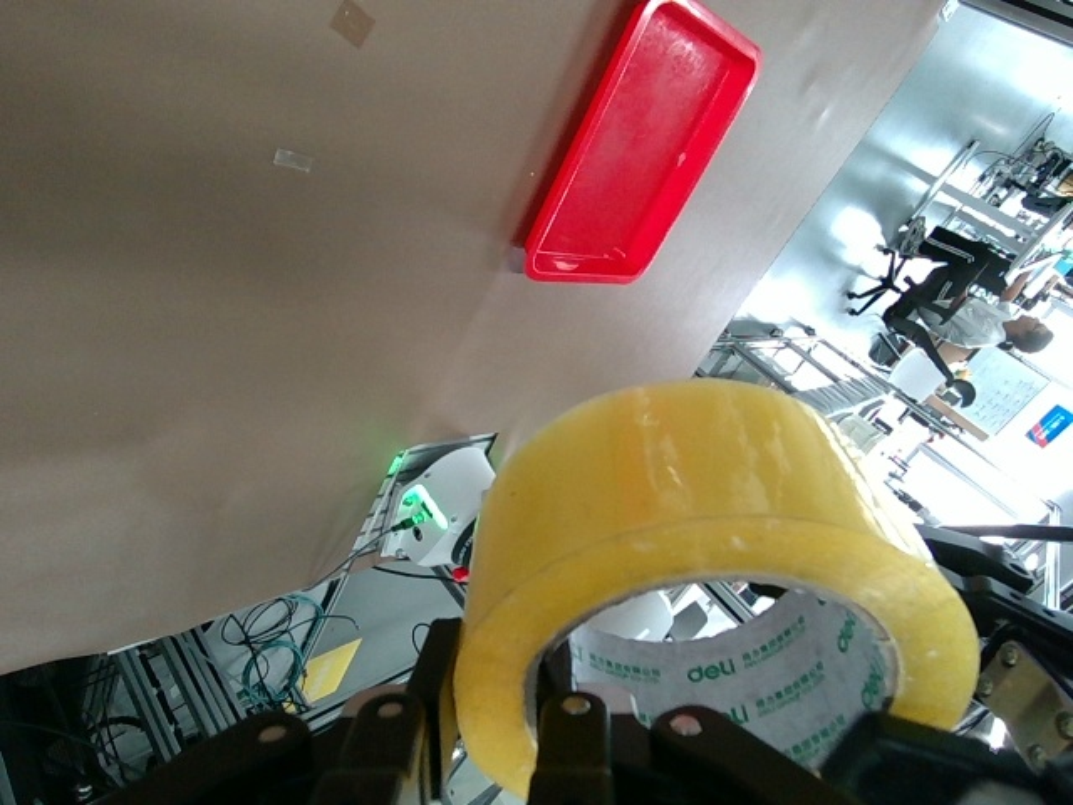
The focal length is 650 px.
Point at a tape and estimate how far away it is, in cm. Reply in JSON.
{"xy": [658, 487], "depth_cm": 11.8}
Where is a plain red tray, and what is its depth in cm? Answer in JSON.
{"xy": [679, 76], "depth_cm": 76.9}
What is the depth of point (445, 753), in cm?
13.3
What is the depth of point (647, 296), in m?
1.104
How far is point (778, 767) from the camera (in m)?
0.097
